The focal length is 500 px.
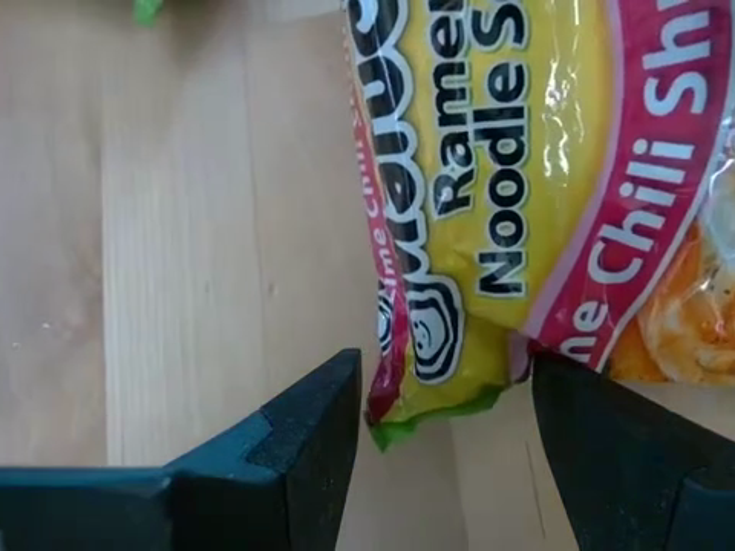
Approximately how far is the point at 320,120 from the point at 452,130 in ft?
0.250

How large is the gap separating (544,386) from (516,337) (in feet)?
0.042

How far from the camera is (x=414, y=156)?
0.256 ft

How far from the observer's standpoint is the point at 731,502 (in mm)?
48

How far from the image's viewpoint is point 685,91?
0.070 metres

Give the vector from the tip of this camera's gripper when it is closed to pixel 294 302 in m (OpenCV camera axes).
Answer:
(-0.037, -0.013, 0.027)

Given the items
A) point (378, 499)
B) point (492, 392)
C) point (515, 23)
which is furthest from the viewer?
point (378, 499)

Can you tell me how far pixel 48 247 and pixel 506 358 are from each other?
0.136 metres

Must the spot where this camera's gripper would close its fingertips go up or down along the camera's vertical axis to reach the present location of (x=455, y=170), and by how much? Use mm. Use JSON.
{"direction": "up", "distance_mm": 37}

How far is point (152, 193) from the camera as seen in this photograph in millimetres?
148

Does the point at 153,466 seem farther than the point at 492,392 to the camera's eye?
Yes

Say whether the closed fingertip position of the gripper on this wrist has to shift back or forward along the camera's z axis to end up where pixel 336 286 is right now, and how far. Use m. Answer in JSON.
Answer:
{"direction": "forward", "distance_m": 0.026}

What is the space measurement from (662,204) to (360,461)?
0.090 meters

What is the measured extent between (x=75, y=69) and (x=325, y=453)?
15.1cm

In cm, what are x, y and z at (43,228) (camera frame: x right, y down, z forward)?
(-9.6, -1.4, 15.2)

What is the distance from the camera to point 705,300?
0.284 ft

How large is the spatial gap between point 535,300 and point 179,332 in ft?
0.322

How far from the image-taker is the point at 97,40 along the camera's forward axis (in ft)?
0.529

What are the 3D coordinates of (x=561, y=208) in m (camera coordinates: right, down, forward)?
(0.031, -0.011, 0.078)

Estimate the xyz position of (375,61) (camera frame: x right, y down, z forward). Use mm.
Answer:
(1, -32, 75)

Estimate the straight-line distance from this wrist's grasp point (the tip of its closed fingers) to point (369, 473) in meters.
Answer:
0.038

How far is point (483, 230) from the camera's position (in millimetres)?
80

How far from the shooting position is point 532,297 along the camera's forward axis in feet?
0.277

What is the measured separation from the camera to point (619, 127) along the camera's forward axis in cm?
7.3

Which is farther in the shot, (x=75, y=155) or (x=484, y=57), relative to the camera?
(x=75, y=155)

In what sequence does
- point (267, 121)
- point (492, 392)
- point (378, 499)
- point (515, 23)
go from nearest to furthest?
1. point (515, 23)
2. point (492, 392)
3. point (378, 499)
4. point (267, 121)

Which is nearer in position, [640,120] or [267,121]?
[640,120]
